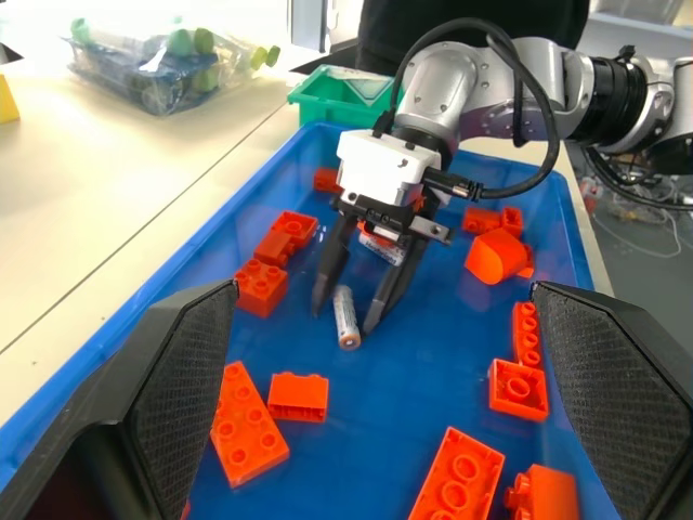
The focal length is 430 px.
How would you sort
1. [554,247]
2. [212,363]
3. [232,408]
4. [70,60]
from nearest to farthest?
[212,363] → [232,408] → [554,247] → [70,60]

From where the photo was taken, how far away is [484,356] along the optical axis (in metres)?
0.27

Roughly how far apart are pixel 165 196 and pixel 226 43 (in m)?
0.30

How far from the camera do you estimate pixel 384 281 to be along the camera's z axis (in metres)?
0.28

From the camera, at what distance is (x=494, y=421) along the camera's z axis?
235mm

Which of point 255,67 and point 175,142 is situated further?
point 255,67

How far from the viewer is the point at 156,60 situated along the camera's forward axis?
504mm

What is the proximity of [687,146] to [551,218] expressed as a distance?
0.10 metres

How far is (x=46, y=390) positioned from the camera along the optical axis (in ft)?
0.56

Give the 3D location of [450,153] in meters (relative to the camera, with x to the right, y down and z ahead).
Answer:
(0.069, -0.075, 0.281)

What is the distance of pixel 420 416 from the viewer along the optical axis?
236 mm

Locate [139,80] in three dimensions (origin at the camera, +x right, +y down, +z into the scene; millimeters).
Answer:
(-247, -222, 500)

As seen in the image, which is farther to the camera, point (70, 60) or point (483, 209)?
point (70, 60)

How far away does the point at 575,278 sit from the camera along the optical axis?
24.3cm

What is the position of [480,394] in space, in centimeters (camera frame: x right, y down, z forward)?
(7.8, 7.6, 24.9)

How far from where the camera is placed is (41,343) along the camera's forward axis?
0.859ft

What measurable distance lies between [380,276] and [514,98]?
15.1 centimetres

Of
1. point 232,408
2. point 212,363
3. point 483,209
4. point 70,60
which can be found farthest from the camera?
point 70,60

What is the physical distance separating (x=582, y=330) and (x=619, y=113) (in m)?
0.28

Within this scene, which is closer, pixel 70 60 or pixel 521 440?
pixel 521 440

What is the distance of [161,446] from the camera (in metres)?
0.06

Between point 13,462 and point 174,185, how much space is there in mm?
301

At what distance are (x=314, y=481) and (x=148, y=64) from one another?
504 millimetres
